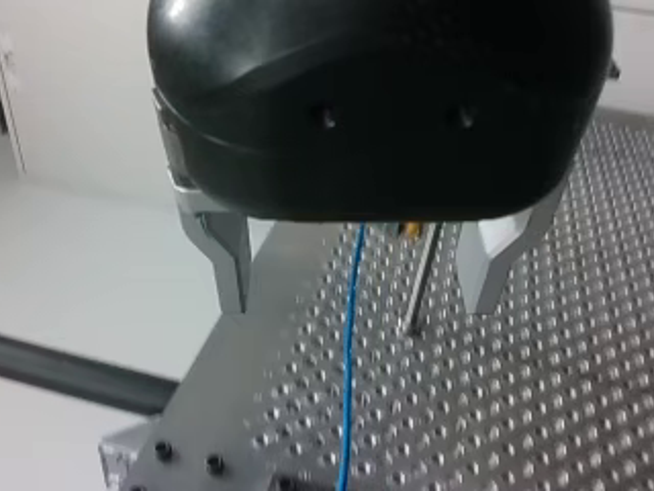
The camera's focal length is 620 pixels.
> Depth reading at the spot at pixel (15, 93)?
It's roughly 1.641 metres from the lens.
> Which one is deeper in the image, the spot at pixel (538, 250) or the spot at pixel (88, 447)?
My answer is the spot at pixel (88, 447).
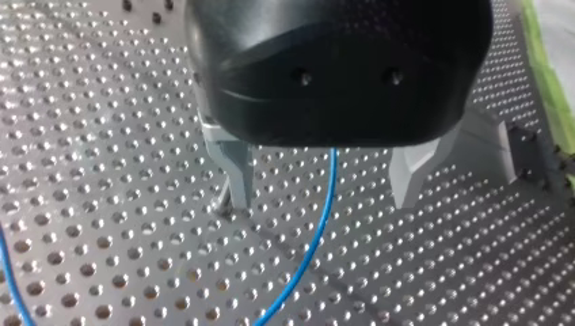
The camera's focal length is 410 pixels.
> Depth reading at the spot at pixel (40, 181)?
It's roughly 0.274 metres from the lens.
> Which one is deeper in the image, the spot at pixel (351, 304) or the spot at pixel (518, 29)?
My answer is the spot at pixel (518, 29).
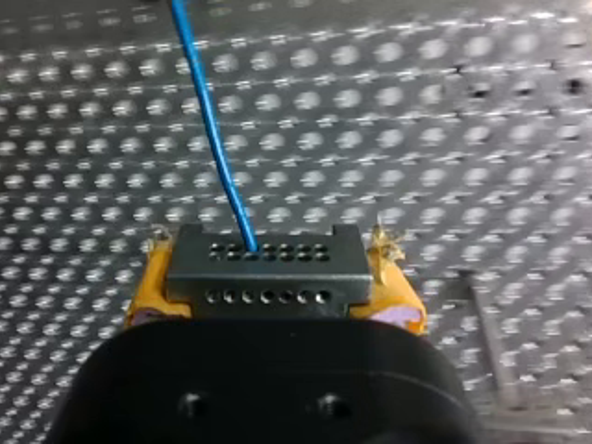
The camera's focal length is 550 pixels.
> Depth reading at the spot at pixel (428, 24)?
It's roughly 0.258 metres from the lens.
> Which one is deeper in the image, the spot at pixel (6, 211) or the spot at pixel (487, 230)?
My answer is the spot at pixel (6, 211).
